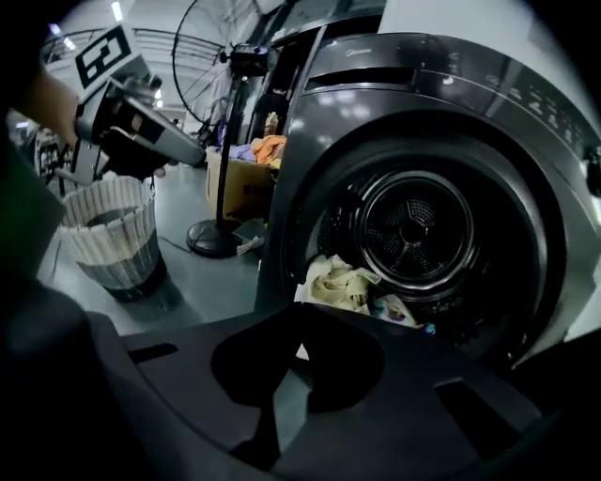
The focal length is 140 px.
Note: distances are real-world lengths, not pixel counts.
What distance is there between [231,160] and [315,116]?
0.899 meters

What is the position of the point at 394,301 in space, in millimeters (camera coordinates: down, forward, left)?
(176, 314, -242)

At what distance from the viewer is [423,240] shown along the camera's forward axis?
0.465m

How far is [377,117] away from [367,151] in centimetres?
4.4

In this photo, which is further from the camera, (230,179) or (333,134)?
(230,179)

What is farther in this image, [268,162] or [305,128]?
[268,162]

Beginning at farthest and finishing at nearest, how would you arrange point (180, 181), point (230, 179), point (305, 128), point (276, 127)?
point (180, 181), point (276, 127), point (230, 179), point (305, 128)

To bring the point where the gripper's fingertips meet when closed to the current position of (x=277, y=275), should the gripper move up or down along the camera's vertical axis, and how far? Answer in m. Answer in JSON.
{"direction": "down", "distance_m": 0.049}

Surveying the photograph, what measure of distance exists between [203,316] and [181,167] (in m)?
3.039

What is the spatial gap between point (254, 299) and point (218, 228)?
1.764 feet

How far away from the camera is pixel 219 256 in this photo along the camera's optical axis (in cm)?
71.9

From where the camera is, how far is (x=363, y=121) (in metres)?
0.137

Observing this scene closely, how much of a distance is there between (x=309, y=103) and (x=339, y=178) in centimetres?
14.2

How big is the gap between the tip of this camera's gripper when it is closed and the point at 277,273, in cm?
23.9

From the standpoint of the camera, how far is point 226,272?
2.143ft

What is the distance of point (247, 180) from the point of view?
0.998 metres

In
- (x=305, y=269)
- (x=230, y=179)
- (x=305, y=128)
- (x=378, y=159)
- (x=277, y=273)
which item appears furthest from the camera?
(x=230, y=179)

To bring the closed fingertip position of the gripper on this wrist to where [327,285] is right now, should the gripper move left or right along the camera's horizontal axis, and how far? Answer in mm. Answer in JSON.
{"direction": "right", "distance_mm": 59}

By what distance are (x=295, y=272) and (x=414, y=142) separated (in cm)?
30.3

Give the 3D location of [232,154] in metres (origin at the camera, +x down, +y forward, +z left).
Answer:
(-0.663, 1.011, 0.583)

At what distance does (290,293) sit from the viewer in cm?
32.3

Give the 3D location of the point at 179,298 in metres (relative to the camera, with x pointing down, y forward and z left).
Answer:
(0.269, 0.453, 0.517)

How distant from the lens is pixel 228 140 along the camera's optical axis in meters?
0.595

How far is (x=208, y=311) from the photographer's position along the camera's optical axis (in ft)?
1.523

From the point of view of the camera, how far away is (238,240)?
32.10 inches

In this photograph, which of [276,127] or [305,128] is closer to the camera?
[305,128]

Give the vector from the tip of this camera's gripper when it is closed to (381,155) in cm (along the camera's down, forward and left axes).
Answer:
(-15.0, 4.1, -10.4)
